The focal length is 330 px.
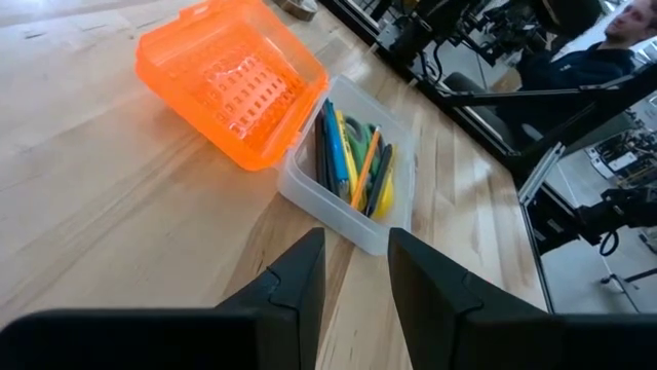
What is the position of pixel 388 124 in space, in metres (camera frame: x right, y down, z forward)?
(0.079, -0.087, 0.452)

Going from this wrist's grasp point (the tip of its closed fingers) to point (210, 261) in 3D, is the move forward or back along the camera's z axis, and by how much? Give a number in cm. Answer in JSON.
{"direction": "forward", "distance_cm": 11.4}

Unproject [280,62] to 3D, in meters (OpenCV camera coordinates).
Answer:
(-0.063, -0.160, 0.418)

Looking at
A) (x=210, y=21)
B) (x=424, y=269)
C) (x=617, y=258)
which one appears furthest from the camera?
(x=617, y=258)

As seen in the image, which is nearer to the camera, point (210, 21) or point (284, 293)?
point (284, 293)

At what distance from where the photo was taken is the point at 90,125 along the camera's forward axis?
0.23m

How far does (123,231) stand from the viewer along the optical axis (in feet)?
0.66

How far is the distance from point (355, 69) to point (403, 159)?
228 mm

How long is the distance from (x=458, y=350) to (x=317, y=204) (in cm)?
22.9

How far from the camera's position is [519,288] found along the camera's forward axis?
0.46m

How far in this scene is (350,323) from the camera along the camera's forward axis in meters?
0.26

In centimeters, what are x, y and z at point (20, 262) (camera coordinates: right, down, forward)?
(-15.6, 3.7, 16.6)

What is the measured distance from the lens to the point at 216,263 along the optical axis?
0.23m

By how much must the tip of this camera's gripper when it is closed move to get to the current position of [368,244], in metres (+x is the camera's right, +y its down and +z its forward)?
(0.024, 0.031, 0.197)

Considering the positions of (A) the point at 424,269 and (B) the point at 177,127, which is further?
(B) the point at 177,127

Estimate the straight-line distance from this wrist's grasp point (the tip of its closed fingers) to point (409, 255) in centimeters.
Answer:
2.8

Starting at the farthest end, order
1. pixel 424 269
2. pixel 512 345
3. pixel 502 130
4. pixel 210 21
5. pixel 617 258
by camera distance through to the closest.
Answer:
pixel 617 258 > pixel 502 130 > pixel 210 21 > pixel 424 269 > pixel 512 345

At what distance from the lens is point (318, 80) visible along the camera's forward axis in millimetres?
419

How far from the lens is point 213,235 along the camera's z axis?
23.6 centimetres

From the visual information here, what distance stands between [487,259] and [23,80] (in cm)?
50.8

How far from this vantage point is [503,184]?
68.4 centimetres

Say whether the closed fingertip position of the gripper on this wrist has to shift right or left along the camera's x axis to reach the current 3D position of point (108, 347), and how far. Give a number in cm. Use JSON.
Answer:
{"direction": "left", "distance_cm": 3.4}

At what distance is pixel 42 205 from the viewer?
0.608ft

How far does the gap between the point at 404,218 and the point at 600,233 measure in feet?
2.35

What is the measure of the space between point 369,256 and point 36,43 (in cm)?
31.4

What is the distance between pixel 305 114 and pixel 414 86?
0.43 m

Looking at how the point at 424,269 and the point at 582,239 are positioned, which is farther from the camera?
the point at 582,239
